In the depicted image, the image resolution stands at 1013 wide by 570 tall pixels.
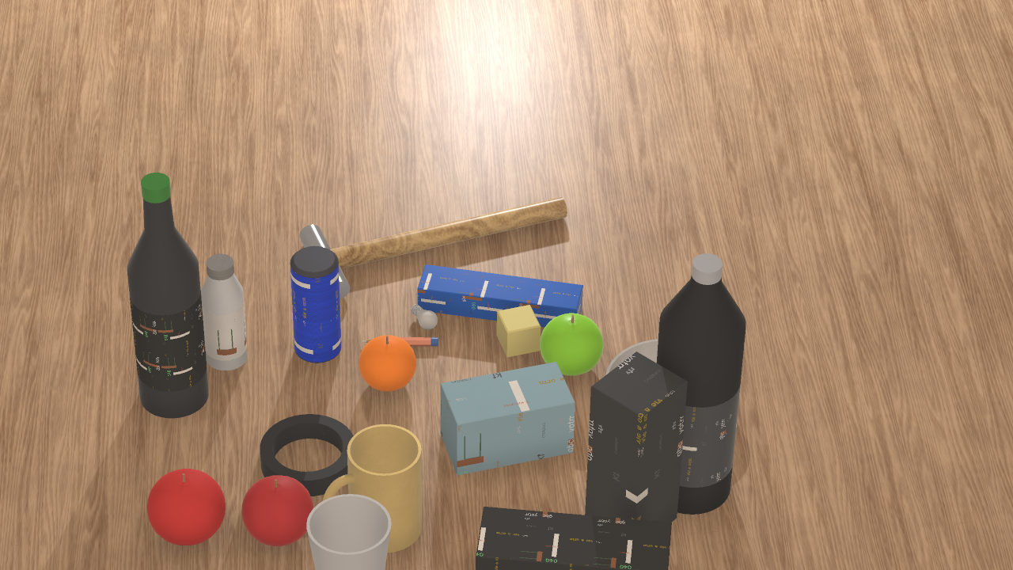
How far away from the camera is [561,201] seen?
3211 mm

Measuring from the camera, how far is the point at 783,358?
3.041 meters

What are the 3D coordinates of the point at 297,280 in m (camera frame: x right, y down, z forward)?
(-0.229, -0.005, 2.947)

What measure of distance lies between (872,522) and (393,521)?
20.04 inches

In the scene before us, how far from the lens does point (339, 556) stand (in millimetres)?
2648

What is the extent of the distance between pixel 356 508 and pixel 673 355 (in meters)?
0.356

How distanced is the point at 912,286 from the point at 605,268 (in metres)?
0.359

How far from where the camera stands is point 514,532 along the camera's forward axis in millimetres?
2724

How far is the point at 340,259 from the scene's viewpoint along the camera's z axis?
10.271ft

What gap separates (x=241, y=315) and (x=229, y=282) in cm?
5.0

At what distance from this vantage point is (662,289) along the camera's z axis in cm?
312.9

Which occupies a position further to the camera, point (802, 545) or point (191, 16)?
point (191, 16)

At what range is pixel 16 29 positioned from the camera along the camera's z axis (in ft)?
11.509

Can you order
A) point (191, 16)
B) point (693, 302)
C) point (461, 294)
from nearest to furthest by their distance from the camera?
point (693, 302) < point (461, 294) < point (191, 16)

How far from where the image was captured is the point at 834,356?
3044mm

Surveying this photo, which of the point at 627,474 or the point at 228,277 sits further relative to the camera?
the point at 228,277

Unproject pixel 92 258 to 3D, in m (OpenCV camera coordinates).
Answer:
(-0.486, -0.031, 3.157)

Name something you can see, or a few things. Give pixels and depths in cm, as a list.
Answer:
- box [635, 442]: 270.4 cm
- bulb [425, 317]: 305.5 cm
